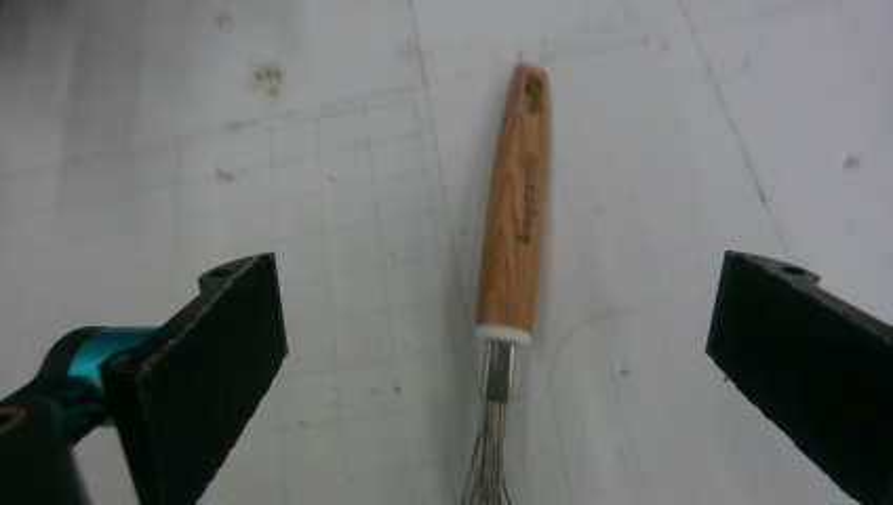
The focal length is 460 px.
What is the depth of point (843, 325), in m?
0.07
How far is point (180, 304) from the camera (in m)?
0.20
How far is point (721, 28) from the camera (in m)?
0.21
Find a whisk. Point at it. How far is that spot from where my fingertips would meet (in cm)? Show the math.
Where the fingertips would meet: at (482, 278), depth ≈ 11.2 cm
Whisk: at (512, 243), depth ≈ 16.3 cm
Ahead = object depth - fingertip depth = 16.3 - 11.2 = 5.1 cm
Right of the fingertips ≈ 1.5 cm
Down from the fingertips ≈ -1.0 cm
Total distance = √(ahead² + right² + down²) = √(5.1² + 1.5² + (-1.0)²) = 5.4 cm
